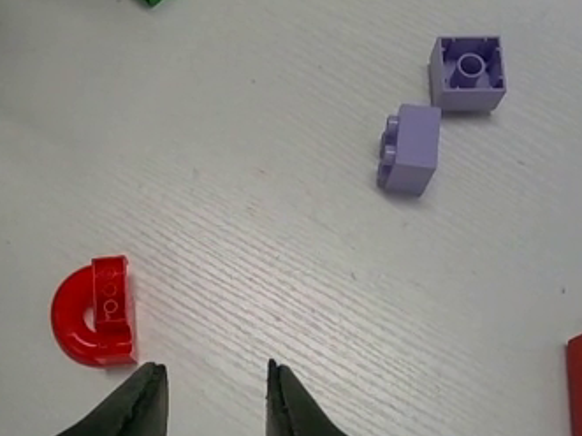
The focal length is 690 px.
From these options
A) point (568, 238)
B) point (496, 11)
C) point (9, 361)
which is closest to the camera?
point (9, 361)

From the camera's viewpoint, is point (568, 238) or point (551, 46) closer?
point (568, 238)

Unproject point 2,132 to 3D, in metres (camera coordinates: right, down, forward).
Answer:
(-0.152, -0.045, 0.360)

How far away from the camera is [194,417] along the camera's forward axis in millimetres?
310

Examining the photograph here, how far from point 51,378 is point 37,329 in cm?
2.5

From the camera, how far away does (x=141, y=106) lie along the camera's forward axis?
36.9 cm

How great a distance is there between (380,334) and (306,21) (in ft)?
0.580

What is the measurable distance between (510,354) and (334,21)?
0.199 metres

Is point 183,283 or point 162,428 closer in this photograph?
point 162,428

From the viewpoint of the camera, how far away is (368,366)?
322mm

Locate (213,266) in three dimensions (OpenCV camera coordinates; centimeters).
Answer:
(-3.8, 2.4, 33.8)

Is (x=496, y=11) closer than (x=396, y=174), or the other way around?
(x=396, y=174)

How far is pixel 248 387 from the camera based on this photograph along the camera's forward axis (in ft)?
1.037

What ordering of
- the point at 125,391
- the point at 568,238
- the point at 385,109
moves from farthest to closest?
1. the point at 385,109
2. the point at 568,238
3. the point at 125,391

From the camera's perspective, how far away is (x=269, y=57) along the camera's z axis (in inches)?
15.05

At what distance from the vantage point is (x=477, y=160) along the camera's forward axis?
14.33 inches

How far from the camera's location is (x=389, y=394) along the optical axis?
12.51 inches

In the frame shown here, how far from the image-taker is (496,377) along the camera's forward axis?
1.059 feet

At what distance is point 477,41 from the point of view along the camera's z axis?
0.363 meters

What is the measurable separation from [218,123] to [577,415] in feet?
0.736

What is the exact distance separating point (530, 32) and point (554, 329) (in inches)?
6.46

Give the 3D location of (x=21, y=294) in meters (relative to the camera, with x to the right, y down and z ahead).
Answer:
(-0.132, 0.037, 0.328)

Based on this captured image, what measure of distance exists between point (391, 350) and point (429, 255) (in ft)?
0.170
